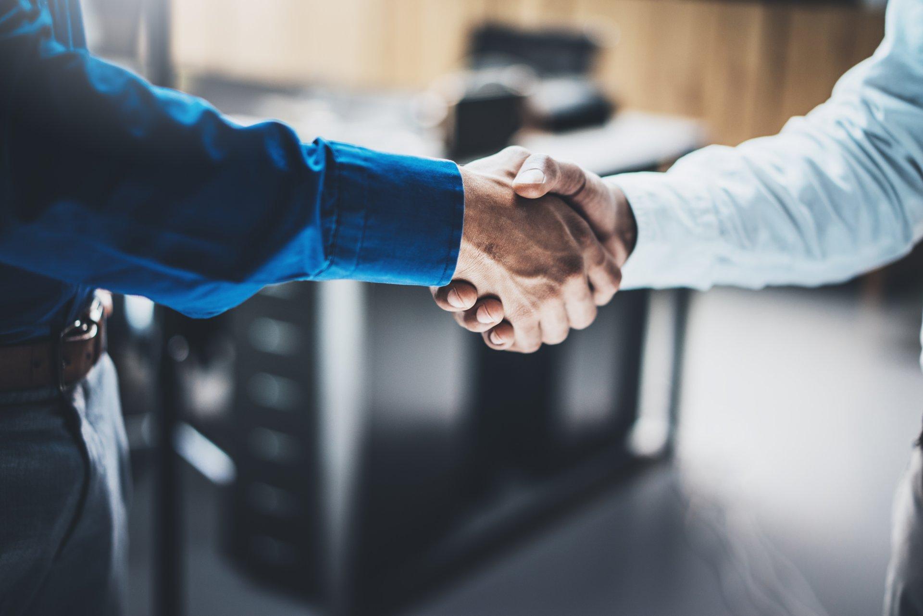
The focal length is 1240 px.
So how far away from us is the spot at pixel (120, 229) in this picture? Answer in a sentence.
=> The camera sees the spot at pixel (120, 229) at a depth of 67.5 centimeters.
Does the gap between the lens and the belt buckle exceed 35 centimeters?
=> Yes.
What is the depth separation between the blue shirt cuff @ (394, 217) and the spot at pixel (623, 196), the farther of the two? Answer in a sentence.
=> Measured from the camera, the spot at pixel (623, 196) sits behind the blue shirt cuff @ (394, 217) by 14.4 centimeters.
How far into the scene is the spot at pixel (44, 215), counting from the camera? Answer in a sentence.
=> The spot at pixel (44, 215) appears at a camera distance of 65.6 centimeters.
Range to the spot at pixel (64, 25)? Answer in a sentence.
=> The range from the camera to the spot at pixel (64, 25) is 71.5 centimeters.
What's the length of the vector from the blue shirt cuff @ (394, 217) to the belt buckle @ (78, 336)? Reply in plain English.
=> Straight-line distance, the blue shirt cuff @ (394, 217) to the belt buckle @ (78, 336): 20.6 centimeters.
